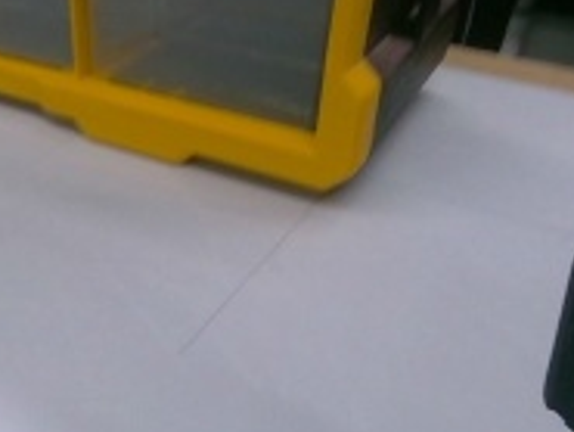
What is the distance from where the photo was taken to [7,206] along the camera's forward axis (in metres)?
0.26

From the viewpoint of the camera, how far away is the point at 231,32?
0.27 m

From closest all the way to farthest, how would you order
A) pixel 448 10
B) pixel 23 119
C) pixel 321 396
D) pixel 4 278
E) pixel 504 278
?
pixel 321 396
pixel 4 278
pixel 504 278
pixel 23 119
pixel 448 10

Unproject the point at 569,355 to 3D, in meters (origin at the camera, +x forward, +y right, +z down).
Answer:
(0.094, 0.036, 0.018)

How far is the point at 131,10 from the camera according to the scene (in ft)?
0.92

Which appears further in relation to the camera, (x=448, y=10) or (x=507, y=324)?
(x=448, y=10)

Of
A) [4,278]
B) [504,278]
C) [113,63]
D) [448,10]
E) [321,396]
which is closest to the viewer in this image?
[321,396]

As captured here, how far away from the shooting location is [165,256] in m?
0.24

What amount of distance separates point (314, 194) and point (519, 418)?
12.3 centimetres

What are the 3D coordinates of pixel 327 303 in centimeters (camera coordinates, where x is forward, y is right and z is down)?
(23.2, 1.3, 2.9)

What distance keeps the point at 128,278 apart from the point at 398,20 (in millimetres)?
152

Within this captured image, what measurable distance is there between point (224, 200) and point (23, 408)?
4.99 inches

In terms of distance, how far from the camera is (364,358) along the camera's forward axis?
0.694ft

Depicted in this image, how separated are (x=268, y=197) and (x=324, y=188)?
0.03 meters

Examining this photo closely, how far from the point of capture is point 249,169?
0.986ft

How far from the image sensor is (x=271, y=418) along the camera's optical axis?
187 mm

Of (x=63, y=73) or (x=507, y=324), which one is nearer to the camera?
(x=507, y=324)

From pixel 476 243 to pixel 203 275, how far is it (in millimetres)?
105

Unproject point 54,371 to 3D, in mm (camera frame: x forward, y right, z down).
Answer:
(191, -69, 46)

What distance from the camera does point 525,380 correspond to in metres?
0.21

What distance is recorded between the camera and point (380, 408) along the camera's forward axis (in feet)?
0.64

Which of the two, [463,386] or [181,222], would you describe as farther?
[181,222]

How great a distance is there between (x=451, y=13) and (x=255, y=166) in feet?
0.49
